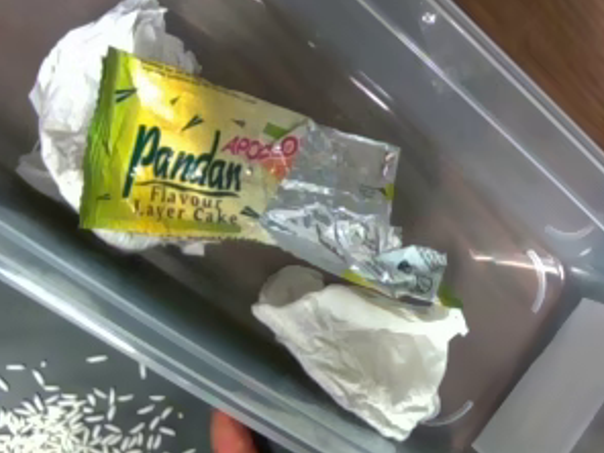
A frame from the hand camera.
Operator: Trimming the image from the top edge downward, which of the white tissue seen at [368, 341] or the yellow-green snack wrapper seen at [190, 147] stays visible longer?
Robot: the white tissue
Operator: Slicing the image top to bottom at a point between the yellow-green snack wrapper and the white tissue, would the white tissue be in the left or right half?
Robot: right
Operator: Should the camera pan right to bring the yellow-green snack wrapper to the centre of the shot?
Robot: no
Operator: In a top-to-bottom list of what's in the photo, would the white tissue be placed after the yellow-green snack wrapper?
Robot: yes
